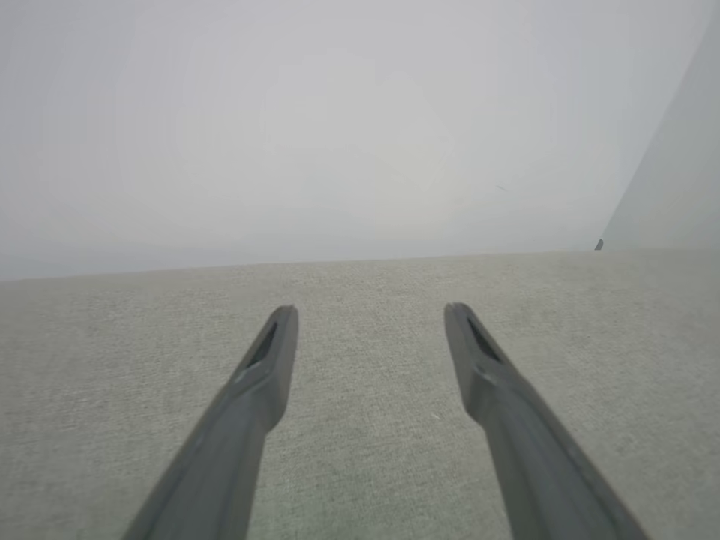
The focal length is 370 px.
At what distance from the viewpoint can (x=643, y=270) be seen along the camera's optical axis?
0.331 m

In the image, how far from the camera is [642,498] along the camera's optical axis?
0.163 m

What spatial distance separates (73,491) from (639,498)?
10.03 inches

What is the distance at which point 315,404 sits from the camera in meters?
0.196

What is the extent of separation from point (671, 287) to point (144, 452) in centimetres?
41.5

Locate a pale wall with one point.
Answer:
(269, 127)

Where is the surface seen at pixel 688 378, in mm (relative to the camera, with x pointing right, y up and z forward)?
(213, -71, 224)

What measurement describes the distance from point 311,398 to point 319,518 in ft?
0.191

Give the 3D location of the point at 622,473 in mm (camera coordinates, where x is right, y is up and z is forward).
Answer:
(128, -100, 171)

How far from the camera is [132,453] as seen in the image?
17.1cm

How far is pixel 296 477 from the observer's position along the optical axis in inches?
6.53

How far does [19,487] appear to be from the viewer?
0.155 meters

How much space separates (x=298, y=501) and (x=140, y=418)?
0.092 m

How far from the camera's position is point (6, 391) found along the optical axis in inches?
7.61

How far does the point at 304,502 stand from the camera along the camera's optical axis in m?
0.158
